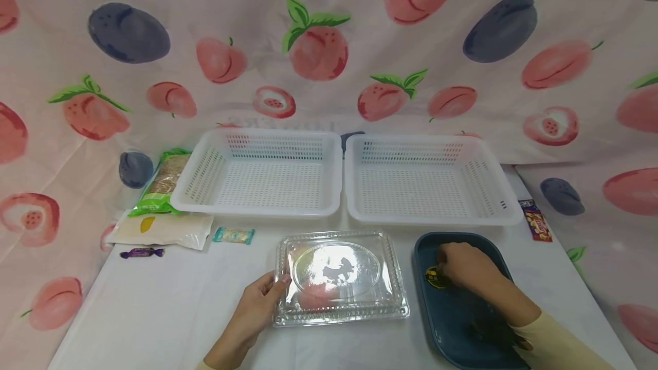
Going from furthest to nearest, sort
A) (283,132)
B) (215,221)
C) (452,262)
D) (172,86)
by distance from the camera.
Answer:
(283,132) → (215,221) → (172,86) → (452,262)

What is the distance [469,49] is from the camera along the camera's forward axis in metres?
0.431

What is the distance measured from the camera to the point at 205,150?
1.984 ft

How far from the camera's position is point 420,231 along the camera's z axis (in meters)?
0.563

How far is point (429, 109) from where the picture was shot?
0.552 meters

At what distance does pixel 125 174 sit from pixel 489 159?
86.0 cm

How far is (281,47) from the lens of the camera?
439mm

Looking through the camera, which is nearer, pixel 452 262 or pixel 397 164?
pixel 452 262

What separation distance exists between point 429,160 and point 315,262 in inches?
17.68

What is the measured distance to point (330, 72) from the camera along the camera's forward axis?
0.474m

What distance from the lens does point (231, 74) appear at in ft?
1.550

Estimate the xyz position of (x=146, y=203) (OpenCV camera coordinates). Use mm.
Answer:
(-430, 46, 587)

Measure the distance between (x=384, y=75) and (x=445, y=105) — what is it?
0.170 meters

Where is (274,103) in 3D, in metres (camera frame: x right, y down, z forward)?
(-0.119, -0.206, 0.555)

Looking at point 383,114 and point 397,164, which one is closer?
point 383,114

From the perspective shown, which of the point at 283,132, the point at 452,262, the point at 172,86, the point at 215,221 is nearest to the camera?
the point at 452,262

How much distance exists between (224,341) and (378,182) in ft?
1.591

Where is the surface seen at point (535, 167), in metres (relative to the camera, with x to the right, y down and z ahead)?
(0.578, -0.058, 0.688)

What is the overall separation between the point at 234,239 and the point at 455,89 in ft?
1.930

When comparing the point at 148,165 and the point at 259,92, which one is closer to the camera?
the point at 259,92

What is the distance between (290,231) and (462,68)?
509 mm

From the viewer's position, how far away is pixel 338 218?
0.591 meters

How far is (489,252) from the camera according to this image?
1.558 feet
